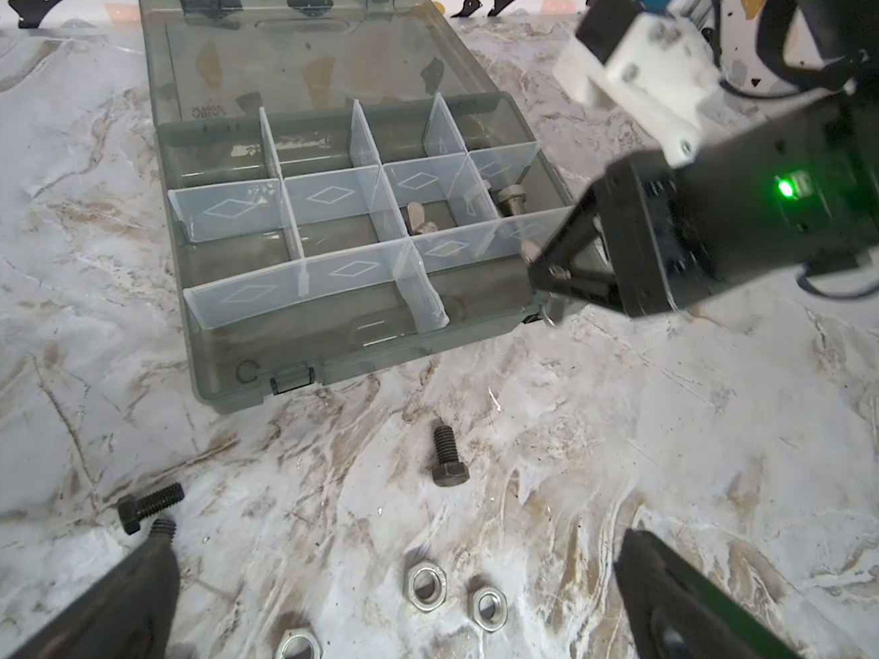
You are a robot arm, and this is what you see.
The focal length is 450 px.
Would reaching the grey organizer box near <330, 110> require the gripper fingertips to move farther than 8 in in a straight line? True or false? true
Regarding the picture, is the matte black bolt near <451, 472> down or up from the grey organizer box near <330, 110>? down
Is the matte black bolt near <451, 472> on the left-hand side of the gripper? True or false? false
